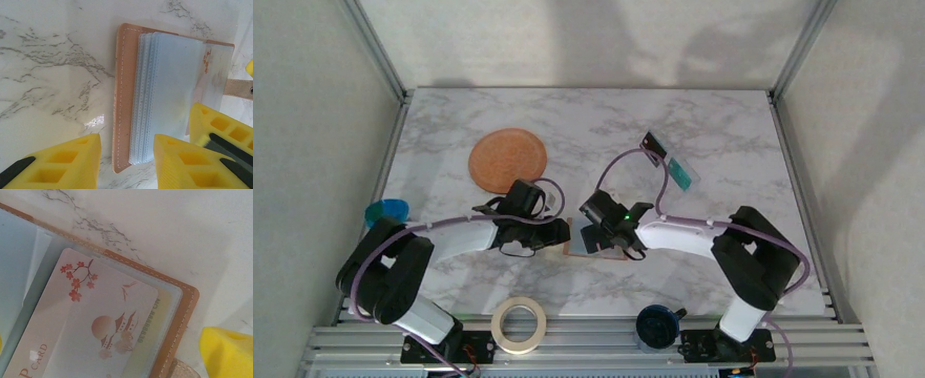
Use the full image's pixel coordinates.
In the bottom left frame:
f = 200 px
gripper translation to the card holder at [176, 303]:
4.3 cm to the right; 0.0 cm up; 2.4 cm forward
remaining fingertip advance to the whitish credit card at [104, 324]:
1.0 cm
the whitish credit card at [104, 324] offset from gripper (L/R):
0.2 cm to the right
